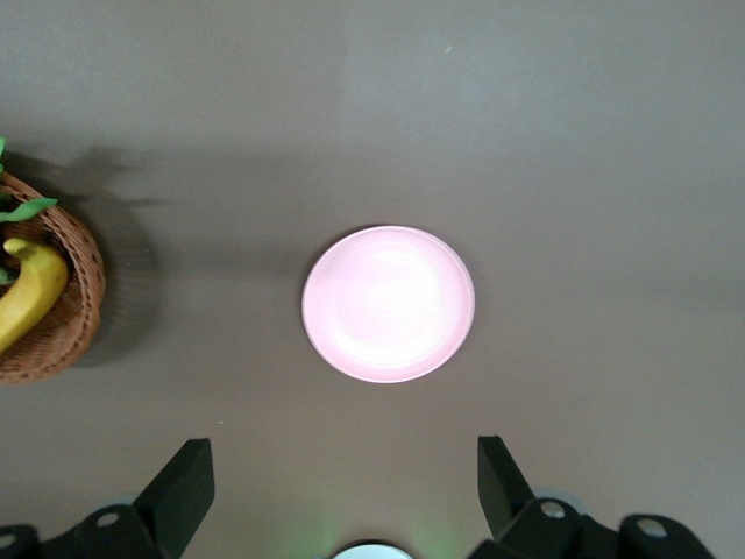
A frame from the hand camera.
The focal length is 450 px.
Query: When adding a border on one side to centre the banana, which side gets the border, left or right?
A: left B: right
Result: A
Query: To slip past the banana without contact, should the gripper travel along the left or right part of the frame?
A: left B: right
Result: B
